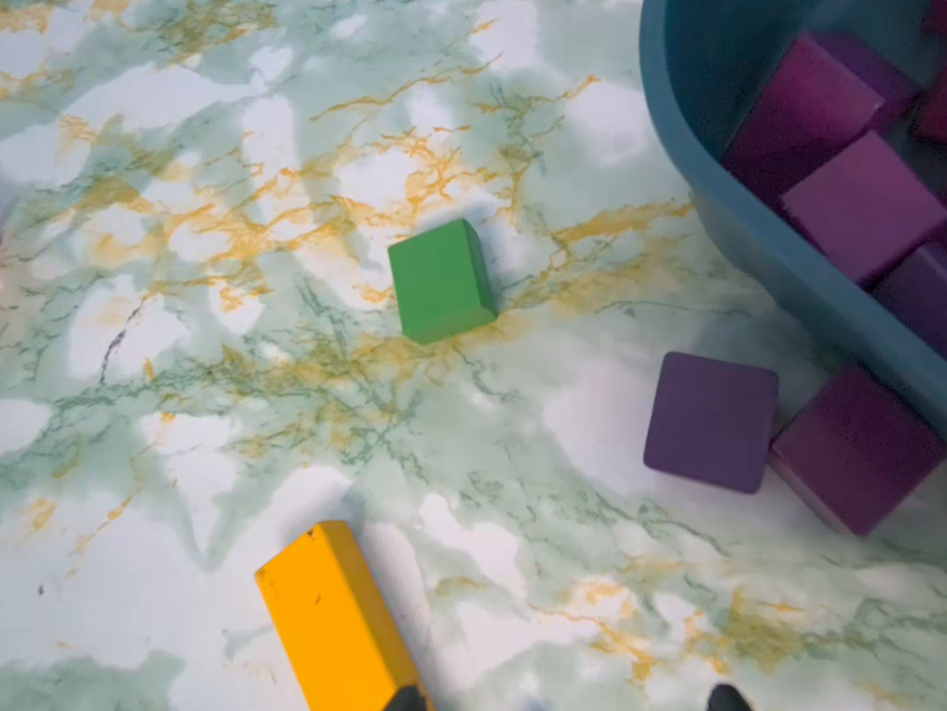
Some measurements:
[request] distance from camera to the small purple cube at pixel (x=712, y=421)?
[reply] Around 148 mm
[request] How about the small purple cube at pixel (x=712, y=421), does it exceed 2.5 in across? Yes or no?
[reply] No
